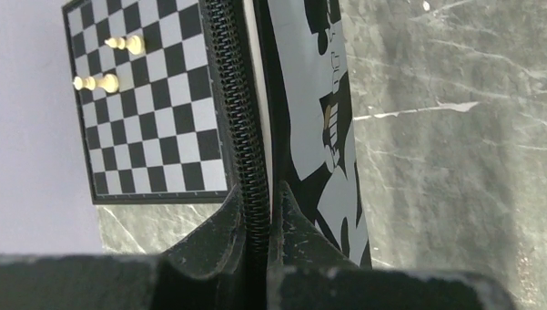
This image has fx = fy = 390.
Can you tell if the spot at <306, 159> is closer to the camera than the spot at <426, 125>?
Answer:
yes
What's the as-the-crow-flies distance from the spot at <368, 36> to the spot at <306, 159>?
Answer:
24.3 cm
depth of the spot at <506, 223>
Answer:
30.3 cm
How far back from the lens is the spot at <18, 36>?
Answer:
59.6 cm
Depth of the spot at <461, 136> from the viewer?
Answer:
31.3 cm
